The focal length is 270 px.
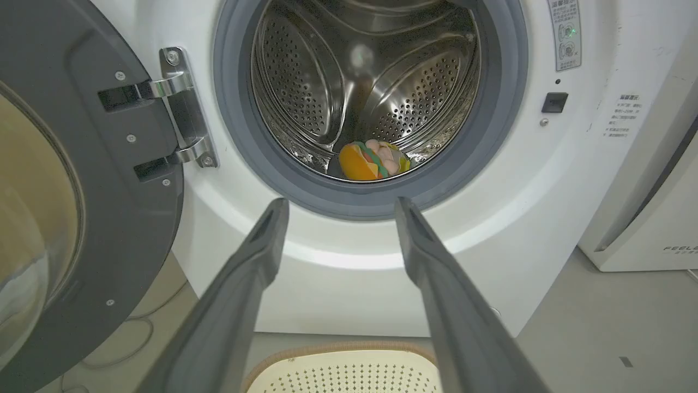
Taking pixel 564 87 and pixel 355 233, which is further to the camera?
pixel 355 233

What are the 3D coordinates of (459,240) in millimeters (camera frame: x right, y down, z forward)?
(168, 75, 391)

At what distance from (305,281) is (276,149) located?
0.219 metres

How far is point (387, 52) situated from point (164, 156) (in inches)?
20.53

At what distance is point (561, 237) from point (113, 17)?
0.588 meters

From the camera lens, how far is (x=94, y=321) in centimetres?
29.3

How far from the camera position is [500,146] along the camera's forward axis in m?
0.321

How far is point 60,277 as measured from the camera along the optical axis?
25.2cm

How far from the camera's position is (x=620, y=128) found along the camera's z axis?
0.910 ft

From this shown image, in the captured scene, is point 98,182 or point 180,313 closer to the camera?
point 98,182

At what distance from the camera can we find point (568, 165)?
30.4 centimetres

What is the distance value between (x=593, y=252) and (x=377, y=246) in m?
0.649

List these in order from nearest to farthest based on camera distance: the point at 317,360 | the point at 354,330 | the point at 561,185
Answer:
the point at 561,185
the point at 317,360
the point at 354,330

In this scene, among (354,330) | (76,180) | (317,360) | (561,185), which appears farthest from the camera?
(354,330)

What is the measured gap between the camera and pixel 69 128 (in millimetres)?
223

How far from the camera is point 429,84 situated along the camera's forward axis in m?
0.653

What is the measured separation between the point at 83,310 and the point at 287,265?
0.242m

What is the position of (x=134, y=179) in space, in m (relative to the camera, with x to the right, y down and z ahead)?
(-0.218, -0.010, 0.271)

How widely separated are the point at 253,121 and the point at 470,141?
0.282 meters

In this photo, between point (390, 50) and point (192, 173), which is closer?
point (192, 173)

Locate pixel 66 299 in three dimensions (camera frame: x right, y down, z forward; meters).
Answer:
(-0.292, 0.115, 0.265)

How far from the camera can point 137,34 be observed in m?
0.256

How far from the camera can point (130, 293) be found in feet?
1.024
